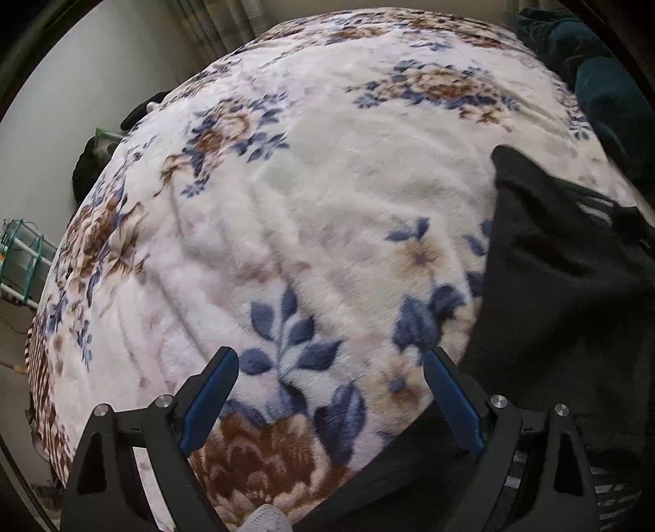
<question>Taking depth into account, what's the distance between the blanket near x=327, y=184 and the point at x=473, y=86? I need it in inches. Just the number.</question>
<answer>10.7</answer>
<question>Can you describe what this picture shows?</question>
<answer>A gripper with two blue-padded fingers is held over a bed with a white, blue and brown floral blanket, and a black piece of clothing lies on the right side.</answer>
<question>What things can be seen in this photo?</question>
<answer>A floral blanket, a black garment, dark teal fabric, a green and white rack-like object, a curtain, and two gripper fingers are in view.</answer>
<question>Is the gap between the camera and the point at x=521, y=393 smaller than 2 in?</question>
<answer>no</answer>
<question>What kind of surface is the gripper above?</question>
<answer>A bed with a floral cover</answer>
<question>camera to the point at x=222, y=115 distance pls
I need it in inches. Just the number.</question>
<answer>11.2</answer>
<question>Distance of the blanket near x=327, y=184 from the lens? I need it in inches. Just the number.</question>
<answer>7.8</answer>
